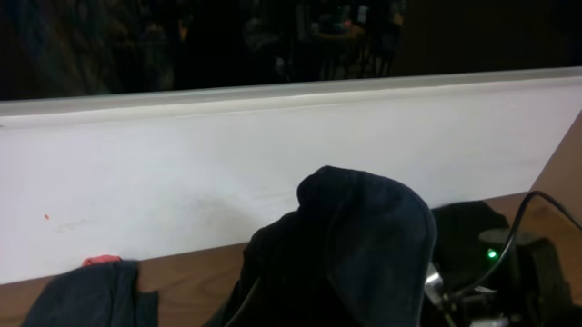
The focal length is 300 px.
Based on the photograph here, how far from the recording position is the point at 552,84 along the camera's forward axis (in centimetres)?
69.5

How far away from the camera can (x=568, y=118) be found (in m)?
0.777

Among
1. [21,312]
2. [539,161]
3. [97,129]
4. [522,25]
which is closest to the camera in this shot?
[97,129]

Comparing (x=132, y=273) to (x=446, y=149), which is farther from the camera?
(x=446, y=149)

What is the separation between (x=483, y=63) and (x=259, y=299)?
2.763 feet

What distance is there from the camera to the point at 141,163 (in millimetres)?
538

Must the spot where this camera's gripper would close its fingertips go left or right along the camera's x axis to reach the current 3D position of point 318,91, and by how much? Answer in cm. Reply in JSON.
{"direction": "right", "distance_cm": 4.9}

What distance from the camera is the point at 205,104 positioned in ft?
1.680

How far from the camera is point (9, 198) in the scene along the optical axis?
512 mm

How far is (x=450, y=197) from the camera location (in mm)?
837

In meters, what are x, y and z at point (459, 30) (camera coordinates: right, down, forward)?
(0.367, -0.295, 0.646)

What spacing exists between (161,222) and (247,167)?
8.70 inches

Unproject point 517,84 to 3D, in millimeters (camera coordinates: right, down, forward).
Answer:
(512, -183, 667)

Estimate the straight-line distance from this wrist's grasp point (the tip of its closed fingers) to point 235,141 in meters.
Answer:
0.484

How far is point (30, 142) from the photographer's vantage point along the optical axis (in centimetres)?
46.9

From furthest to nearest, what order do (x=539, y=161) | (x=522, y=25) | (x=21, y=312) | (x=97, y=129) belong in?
1. (x=539, y=161)
2. (x=522, y=25)
3. (x=21, y=312)
4. (x=97, y=129)

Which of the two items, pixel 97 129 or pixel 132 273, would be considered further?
pixel 132 273

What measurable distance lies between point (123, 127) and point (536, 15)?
913 mm

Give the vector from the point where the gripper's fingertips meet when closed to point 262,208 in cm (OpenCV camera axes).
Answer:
(-7.0, 6.7, 57.9)

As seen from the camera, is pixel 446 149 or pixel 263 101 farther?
pixel 446 149

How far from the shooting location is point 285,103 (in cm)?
54.8

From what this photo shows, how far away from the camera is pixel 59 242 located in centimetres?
58.6

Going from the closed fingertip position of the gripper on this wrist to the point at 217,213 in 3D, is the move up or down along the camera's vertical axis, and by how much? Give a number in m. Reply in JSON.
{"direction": "down", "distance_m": 0.076}

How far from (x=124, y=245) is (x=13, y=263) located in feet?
0.665

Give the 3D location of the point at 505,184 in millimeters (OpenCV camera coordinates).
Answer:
(630, 62, 872)

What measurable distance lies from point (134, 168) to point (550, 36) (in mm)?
993

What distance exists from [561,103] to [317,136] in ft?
2.125
